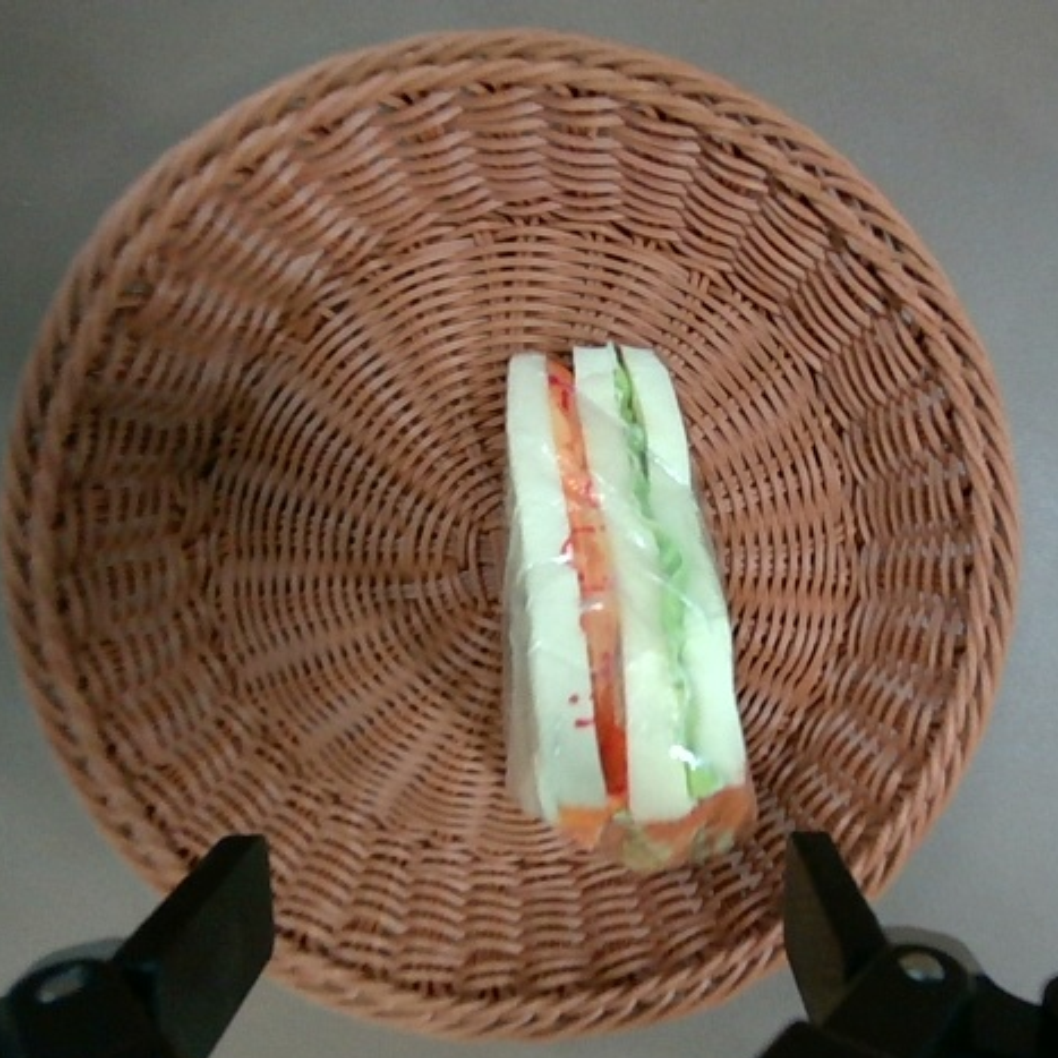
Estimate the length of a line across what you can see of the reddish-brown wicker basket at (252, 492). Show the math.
Physical size: about 28.7 cm
Edge pixels: (3, 534), (1016, 534)
Size in pixels = 1016 - 3 = 1013 px
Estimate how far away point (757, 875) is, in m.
0.283
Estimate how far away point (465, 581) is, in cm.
28.9
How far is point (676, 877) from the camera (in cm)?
29.5
